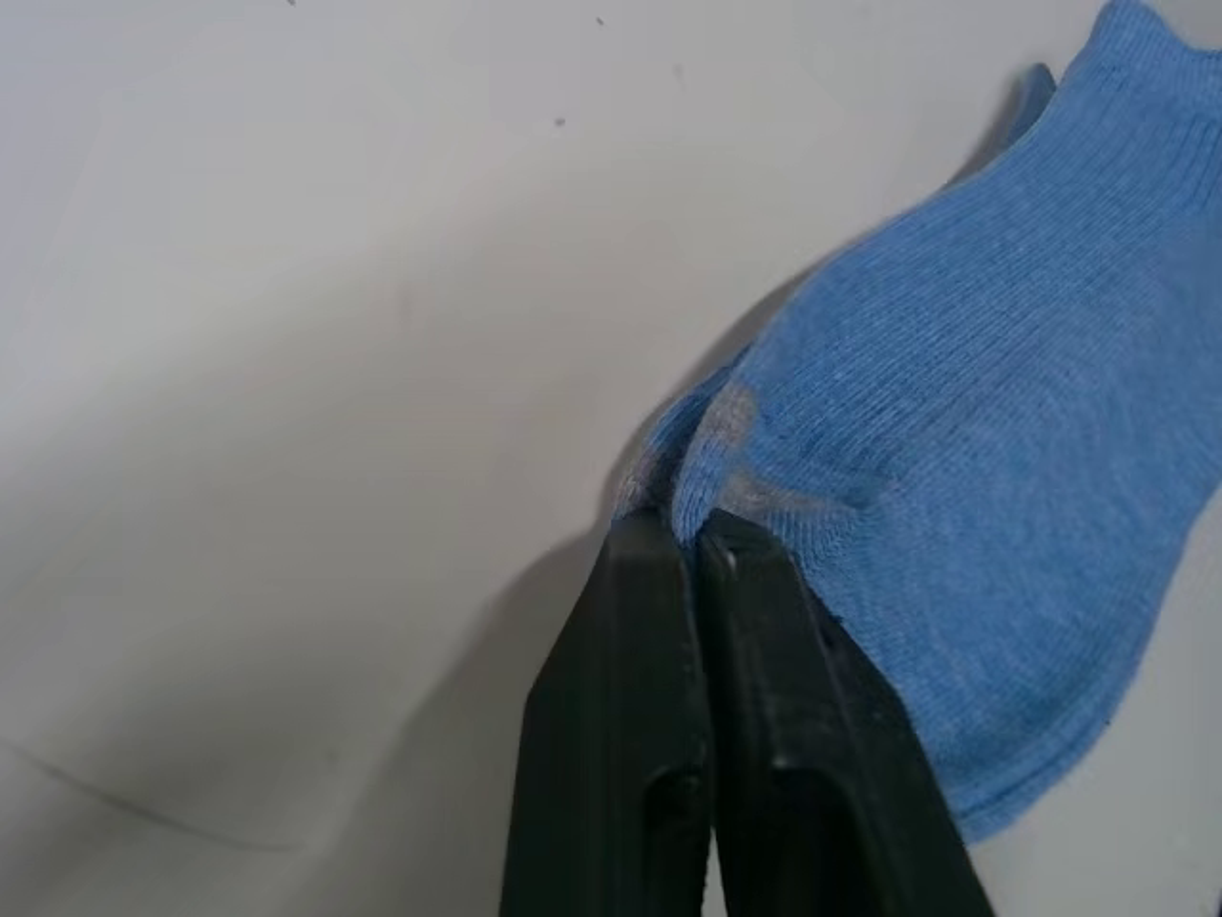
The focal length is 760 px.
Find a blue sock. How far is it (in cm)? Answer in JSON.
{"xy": [974, 421], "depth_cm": 12.1}
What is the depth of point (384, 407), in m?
0.10
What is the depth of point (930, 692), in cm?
10.3
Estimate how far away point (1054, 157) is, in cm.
15.0
